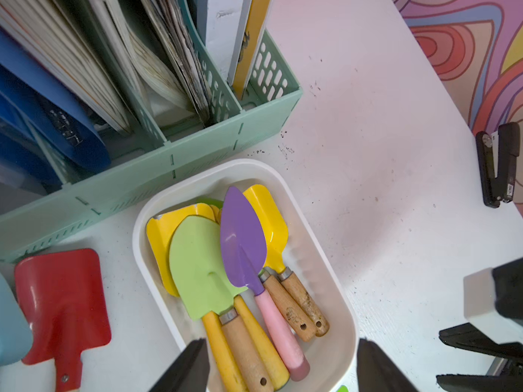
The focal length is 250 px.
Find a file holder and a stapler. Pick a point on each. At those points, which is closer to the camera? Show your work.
File holder: at (191, 156), depth ≈ 26.9 cm
Stapler: at (500, 163), depth ≈ 49.1 cm
Depths: 26.9 < 49.1
Closer to the camera: file holder
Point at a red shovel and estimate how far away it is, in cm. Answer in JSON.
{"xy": [61, 302], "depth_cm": 23.6}
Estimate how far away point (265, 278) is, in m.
0.298
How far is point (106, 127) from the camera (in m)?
0.289
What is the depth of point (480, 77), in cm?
53.6
